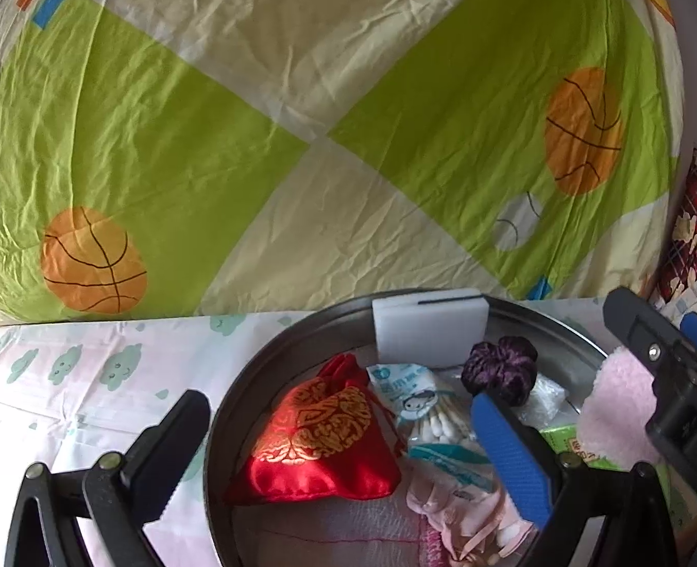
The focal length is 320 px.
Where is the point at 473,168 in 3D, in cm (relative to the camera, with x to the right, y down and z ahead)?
(12.2, -11.4, 27.6)

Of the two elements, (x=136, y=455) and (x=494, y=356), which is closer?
(x=136, y=455)

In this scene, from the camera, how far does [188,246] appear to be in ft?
0.887

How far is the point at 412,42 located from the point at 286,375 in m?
0.273

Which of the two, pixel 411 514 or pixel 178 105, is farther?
pixel 178 105

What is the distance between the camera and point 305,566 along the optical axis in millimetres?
98

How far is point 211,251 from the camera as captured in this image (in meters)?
0.283

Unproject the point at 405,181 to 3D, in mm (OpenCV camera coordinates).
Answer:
(53, -95, 280)

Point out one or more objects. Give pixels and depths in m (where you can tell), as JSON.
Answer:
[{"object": "cloud-print sheet", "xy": [66, 379]}, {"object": "red satin drawstring pouch", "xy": [318, 446], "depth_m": 0.114}, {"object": "round metal basin", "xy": [225, 415], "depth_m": 0.144}]

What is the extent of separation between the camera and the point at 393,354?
232 millimetres

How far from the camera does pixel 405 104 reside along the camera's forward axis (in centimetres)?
23.3

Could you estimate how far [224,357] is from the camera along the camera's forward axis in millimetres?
264

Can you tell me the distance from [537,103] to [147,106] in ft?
1.161

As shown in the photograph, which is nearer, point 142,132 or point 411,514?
point 411,514

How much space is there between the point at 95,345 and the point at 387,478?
1.157ft

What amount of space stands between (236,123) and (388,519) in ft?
0.908

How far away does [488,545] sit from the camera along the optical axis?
10.7cm

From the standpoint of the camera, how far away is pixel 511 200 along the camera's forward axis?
0.292 meters
